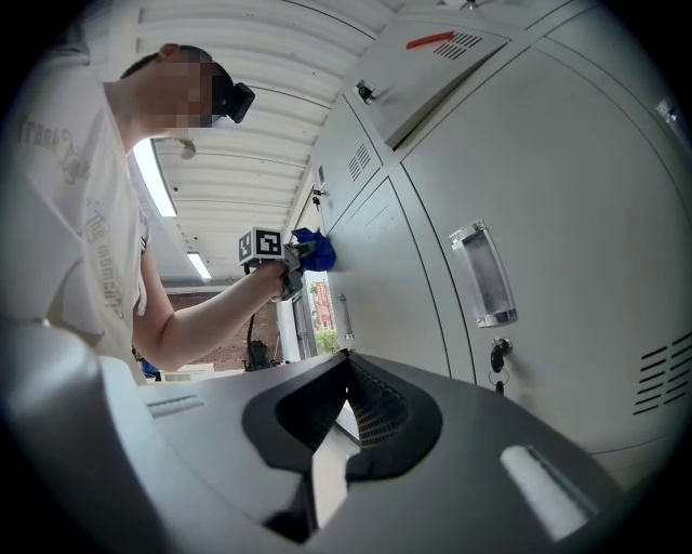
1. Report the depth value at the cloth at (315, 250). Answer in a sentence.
Seen from the camera, the cloth at (315, 250) lies at a depth of 0.430 metres.
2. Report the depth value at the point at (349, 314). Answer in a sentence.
Seen from the camera, the point at (349, 314) lies at a depth of 0.365 metres.
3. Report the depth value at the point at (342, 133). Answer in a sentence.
Seen from the camera, the point at (342, 133) lies at a depth of 0.373 metres.
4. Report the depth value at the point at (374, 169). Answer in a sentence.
Seen from the camera, the point at (374, 169) lies at a depth of 0.275 metres.
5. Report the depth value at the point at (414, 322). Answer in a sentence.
Seen from the camera, the point at (414, 322) lies at a depth of 0.217 metres.
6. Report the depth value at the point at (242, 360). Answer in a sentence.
Seen from the camera, the point at (242, 360) lies at a depth of 3.656 metres.
